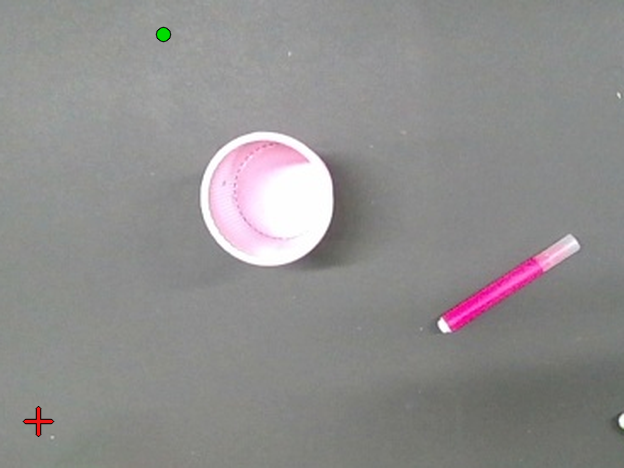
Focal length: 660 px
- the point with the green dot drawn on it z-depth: 54.3 centimetres
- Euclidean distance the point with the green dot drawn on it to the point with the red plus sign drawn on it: 35.3 centimetres
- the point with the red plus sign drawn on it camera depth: 59.0 centimetres
